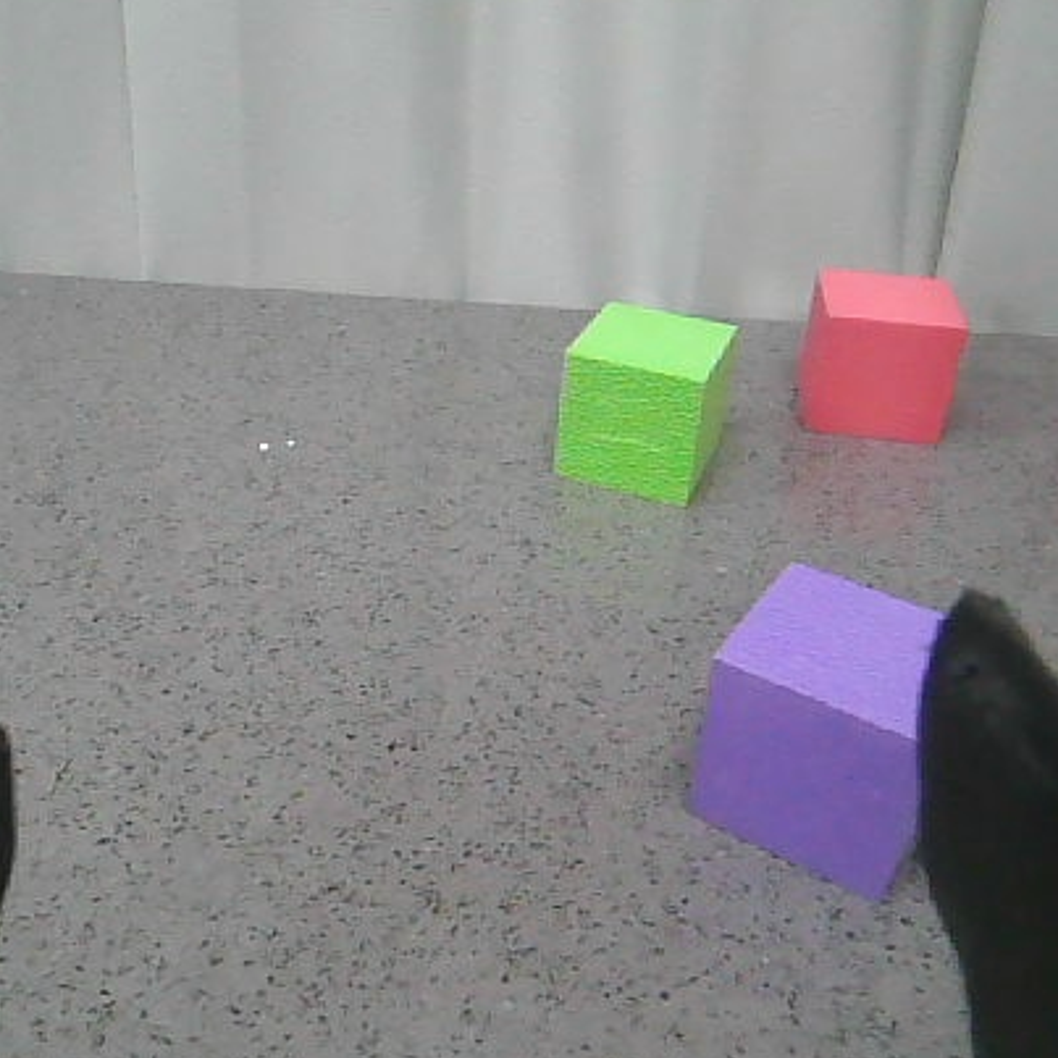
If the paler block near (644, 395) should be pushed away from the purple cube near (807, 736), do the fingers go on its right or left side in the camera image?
right

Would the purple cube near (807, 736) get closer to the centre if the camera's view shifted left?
no

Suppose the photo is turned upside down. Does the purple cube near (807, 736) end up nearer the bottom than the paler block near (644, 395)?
no

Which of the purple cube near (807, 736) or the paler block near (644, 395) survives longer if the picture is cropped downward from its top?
the purple cube

